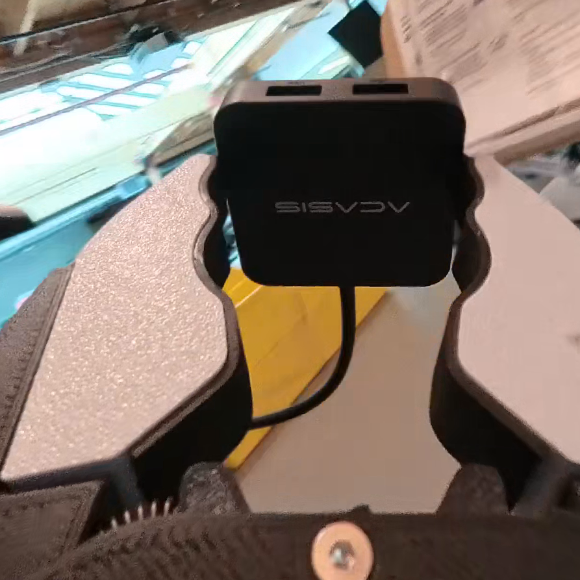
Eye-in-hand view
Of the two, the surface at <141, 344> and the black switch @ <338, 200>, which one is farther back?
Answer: black switch @ <338, 200>
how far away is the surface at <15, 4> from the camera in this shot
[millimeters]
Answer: 4435
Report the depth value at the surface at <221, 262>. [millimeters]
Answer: 109
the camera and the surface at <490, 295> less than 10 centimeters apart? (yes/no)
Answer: yes
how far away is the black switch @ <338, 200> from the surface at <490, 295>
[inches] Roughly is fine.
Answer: 2
